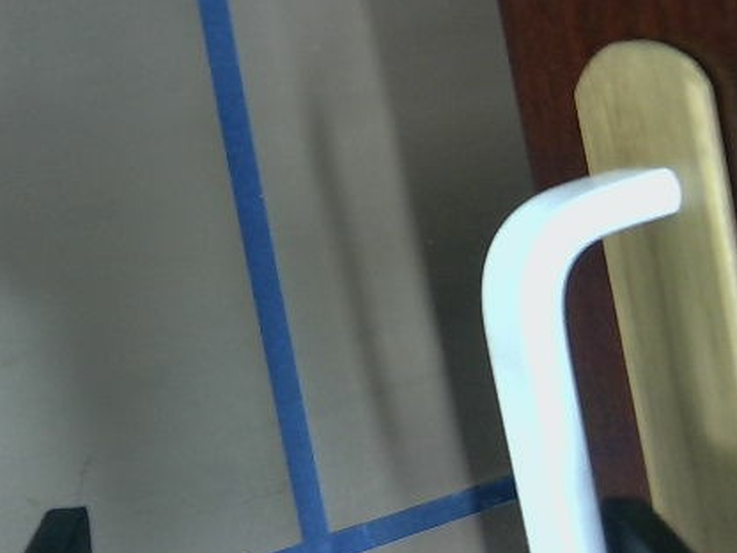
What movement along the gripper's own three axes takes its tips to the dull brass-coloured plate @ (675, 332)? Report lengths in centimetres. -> 6.0cm to the right, 4.0cm up, 0.7cm back
